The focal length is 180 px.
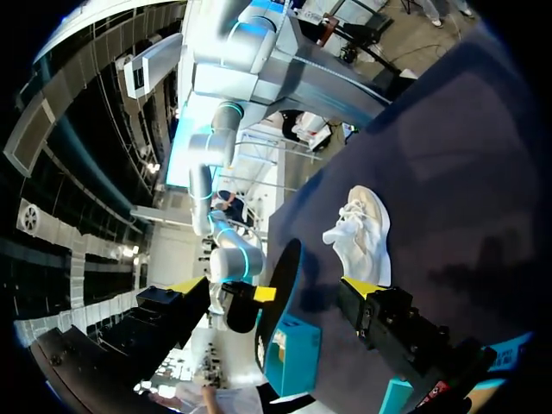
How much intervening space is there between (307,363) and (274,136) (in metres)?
3.589

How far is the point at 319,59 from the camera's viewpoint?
0.560m

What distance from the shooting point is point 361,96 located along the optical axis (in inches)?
26.30

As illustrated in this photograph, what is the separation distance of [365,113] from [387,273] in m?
0.776

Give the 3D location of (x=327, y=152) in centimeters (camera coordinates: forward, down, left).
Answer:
(213.5, -73.6, -66.2)

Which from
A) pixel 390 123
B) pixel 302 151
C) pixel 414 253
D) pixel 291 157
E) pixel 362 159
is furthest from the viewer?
pixel 291 157

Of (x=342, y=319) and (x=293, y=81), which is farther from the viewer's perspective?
(x=293, y=81)

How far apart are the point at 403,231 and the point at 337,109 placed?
0.670 m

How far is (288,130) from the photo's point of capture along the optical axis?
266.7 centimetres

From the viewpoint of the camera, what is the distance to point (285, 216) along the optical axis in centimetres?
107.6

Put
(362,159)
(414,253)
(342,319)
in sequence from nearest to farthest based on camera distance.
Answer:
1. (414,253)
2. (342,319)
3. (362,159)

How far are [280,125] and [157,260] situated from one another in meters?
6.675

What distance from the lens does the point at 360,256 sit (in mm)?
361

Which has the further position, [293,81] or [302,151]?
[302,151]

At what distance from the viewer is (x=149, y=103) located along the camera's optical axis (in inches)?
150.52

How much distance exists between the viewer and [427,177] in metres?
0.297

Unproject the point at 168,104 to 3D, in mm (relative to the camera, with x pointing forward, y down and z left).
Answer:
(4694, -3640, 3620)

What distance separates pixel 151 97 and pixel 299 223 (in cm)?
584.3

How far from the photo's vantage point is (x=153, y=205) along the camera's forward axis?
19.725 ft

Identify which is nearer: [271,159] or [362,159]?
[362,159]

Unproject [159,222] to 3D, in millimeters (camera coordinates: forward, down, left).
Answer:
(6442, 488, 4695)

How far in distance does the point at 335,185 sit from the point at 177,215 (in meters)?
6.683

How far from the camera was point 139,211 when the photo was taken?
5.422m
